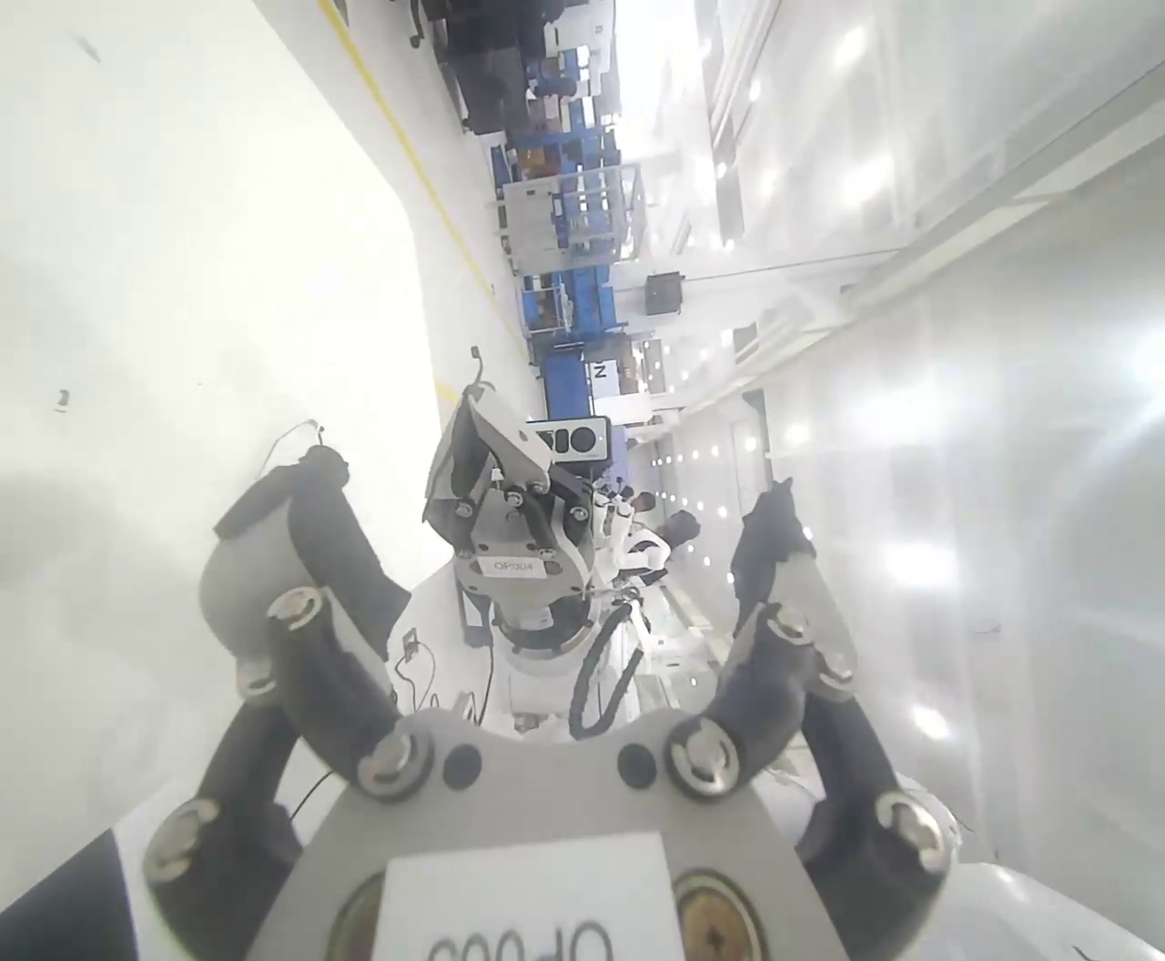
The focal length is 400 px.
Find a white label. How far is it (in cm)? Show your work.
Location: (596, 899)
Endpoints: (383, 897), (673, 897)
Span in pixels = 673 - 383 = 290 px
Physical span ≈ 3.6 cm
Distance from the camera = focal length · physical span / span in pixels = 400 · 3.6 / 290 = 5.0 cm
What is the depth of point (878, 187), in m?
3.928
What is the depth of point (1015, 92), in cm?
268.3
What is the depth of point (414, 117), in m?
2.622
